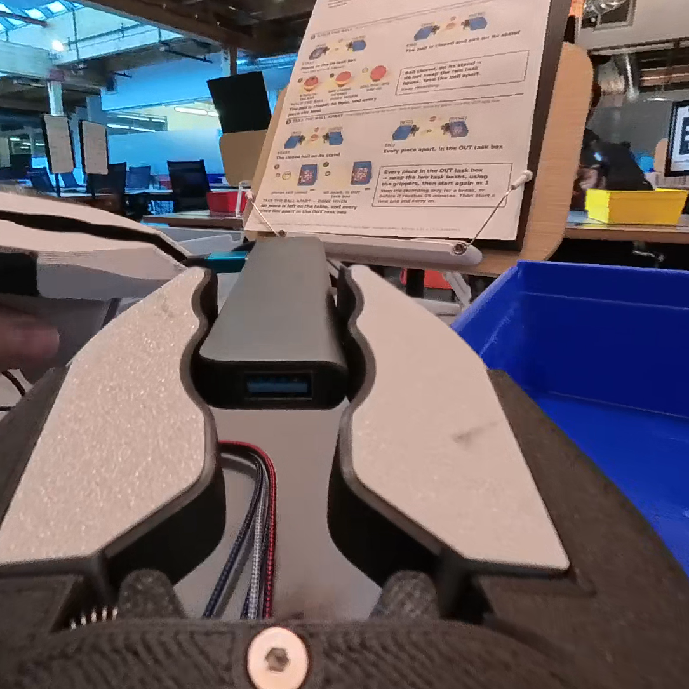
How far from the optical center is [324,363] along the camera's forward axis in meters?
0.097

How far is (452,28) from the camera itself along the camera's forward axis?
1.775 feet

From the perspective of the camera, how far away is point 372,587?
0.225 metres

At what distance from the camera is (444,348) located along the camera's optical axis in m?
0.102

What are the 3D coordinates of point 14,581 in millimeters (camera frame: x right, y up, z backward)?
(-40, -28, -58)

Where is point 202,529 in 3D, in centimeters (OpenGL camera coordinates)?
(-2.1, -2.6, -7.4)

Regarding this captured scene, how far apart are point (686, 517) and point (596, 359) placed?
144 millimetres

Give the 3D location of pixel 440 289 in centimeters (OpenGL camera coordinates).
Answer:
(54.5, 35.7, -319.9)

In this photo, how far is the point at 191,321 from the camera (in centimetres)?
10.1

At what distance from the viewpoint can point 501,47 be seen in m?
0.513

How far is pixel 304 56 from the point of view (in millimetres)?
607

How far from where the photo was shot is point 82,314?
172mm

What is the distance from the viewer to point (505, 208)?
1.554 feet
